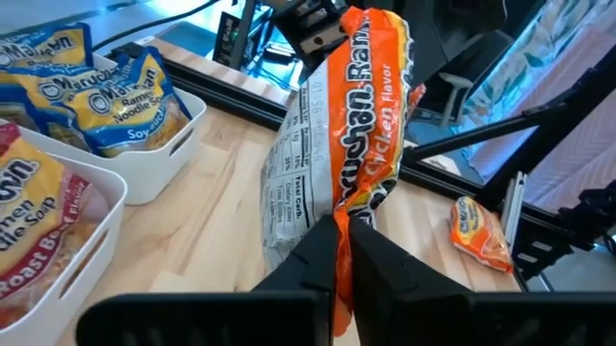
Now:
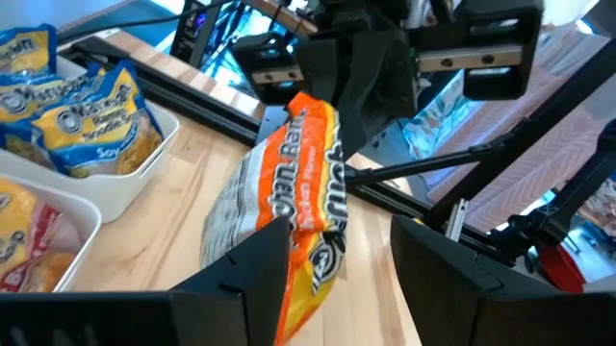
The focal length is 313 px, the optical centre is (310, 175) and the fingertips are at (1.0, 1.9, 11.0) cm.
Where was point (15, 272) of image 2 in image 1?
[49, 237]
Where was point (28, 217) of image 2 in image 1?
[57, 184]
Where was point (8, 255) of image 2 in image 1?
[39, 217]
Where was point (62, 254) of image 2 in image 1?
[93, 224]
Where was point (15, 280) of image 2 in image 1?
[49, 245]
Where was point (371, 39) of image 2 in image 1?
out of view
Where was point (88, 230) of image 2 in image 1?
[115, 198]
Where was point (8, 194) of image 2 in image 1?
[37, 161]
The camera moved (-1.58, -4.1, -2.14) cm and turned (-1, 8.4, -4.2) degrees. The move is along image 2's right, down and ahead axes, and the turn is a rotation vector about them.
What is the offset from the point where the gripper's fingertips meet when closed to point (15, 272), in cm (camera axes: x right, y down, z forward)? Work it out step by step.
In image 1: (49, 237)
Lens distortion: small
Without the rotation = (49, 237) rotated by (1, -8.4, 4.2) degrees = (-44, 216)
Parallax in x = -44 - 15 = -59 px
Pixels from centre = -44 - 310 = -354 px
Depth = (focal length × move right - pixels from centre × move ahead) / parallax = (313 × (-1.58) - (-354) × (-2.14)) / (-59) = (-494.54 - 757.56) / (-59) = -1252.1 / (-59) = 21.2 cm
Right of the camera ≈ -20.3 cm
Down from the camera ≈ 6.6 cm
Offset = (right, down, depth) - fingertips = (-20.3, 6.6, 21.2) - (1.0, 1.9, 11.0) = (-21.3, 4.7, 10.2) cm
If I closed now, would that point be between the fingertips? no
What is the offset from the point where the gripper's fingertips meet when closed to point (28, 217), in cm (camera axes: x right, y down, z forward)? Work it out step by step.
In image 1: (57, 184)
Lens distortion: small
Without the rotation = (57, 184) rotated by (1, -8.4, 4.2) degrees = (-30, 156)
Parallax in y = 156 - 217 = -61 px
Pixels from centre = 156 - 175 = -19 px
Depth = (focal length × move down - pixels from centre × move ahead) / parallax = (313 × (-4.1) - (-19) × (-2.14)) / (-61) = (-1283.3 - 40.66) / (-61) = -1323.96 / (-61) = 21.7 cm
Right of the camera ≈ -19.9 cm
Down from the camera ≈ 2.9 cm
Offset = (right, down, depth) - fingertips = (-19.9, 2.9, 21.7) - (1.0, 1.9, 11.0) = (-20.9, 1.0, 10.7) cm
If I closed now, would that point be between the fingertips? no
